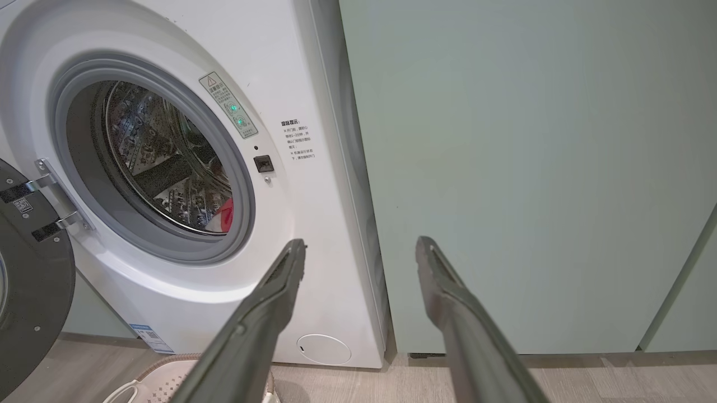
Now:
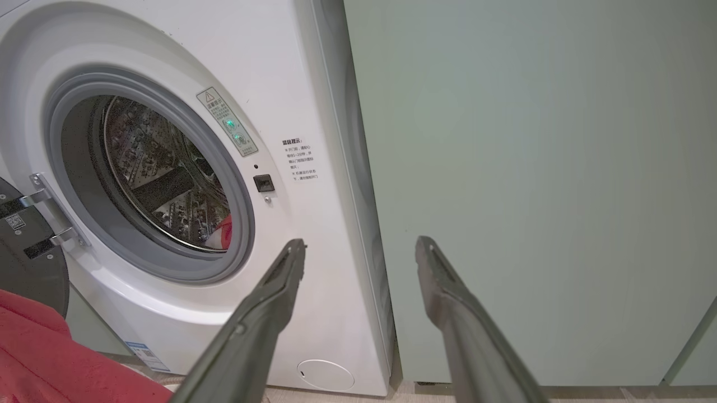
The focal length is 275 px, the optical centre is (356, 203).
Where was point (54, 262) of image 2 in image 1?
[61, 245]
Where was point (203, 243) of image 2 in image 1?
[203, 227]
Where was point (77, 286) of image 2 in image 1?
[81, 270]
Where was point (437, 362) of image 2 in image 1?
[429, 337]
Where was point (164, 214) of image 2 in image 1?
[164, 200]
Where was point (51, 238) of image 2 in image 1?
[57, 222]
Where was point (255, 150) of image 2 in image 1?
[255, 132]
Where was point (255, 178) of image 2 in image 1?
[255, 159]
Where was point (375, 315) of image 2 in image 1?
[369, 289]
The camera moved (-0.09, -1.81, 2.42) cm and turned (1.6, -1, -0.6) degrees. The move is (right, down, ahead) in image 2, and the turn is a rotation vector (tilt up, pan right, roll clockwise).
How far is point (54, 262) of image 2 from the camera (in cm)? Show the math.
Match in image 1: (61, 245)
Lens distortion: too large to triangulate
Depth by eye ~ 43.0 cm
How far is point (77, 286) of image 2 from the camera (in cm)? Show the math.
Match in image 1: (81, 270)
Lens distortion: too large to triangulate
Depth by eye ~ 52.2 cm
